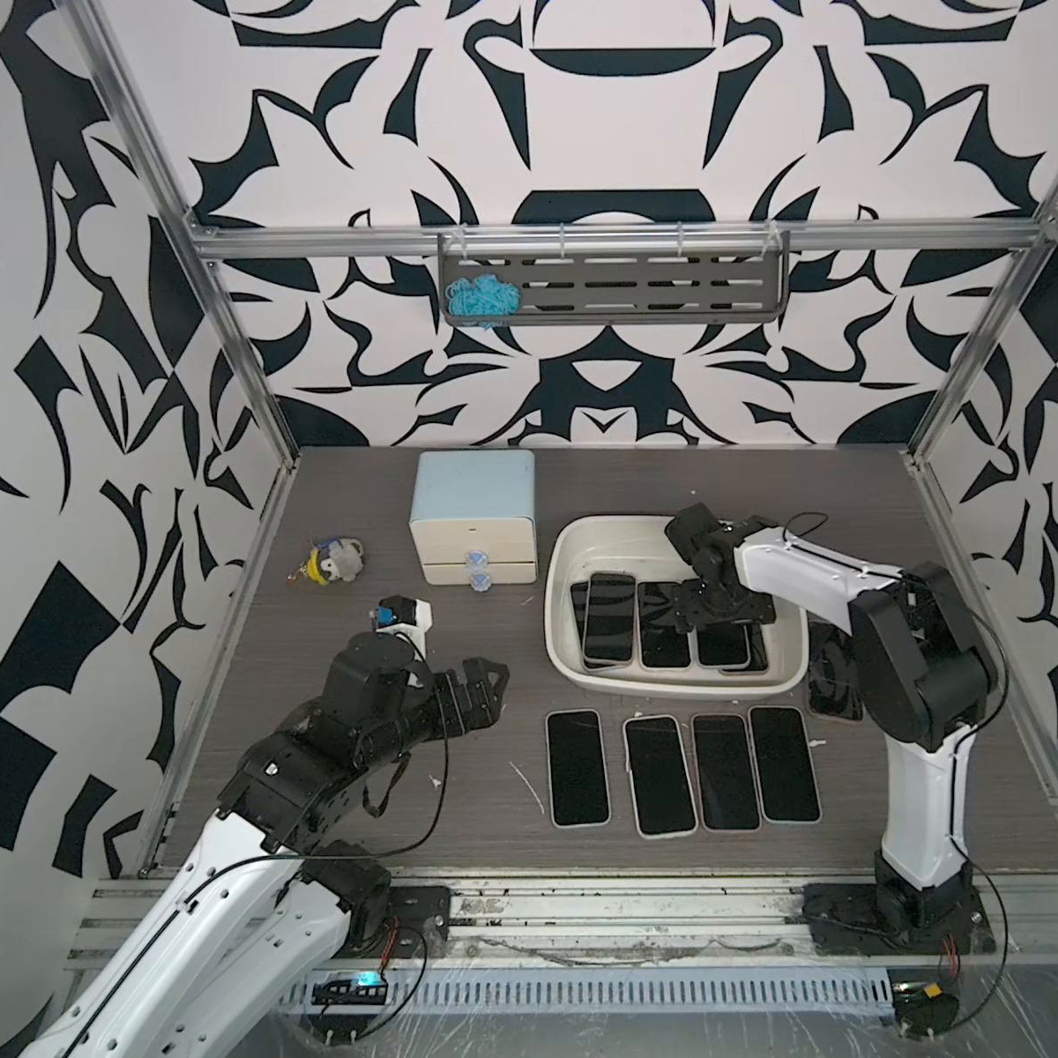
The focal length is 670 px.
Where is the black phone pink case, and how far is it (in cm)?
(575, 737), 88.5 cm
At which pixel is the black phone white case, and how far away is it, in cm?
(721, 742), 90.4 cm
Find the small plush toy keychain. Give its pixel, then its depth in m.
(338, 561), 1.017 m
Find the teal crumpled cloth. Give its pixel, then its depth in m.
(485, 298), 0.922 m
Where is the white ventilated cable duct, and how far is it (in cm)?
(590, 987), 71.7 cm
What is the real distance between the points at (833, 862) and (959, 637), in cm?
40.0
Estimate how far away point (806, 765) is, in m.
0.860
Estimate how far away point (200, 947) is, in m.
0.442
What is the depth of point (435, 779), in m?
0.860
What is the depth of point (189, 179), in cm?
88.7
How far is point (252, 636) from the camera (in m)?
0.999
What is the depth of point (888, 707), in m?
0.553
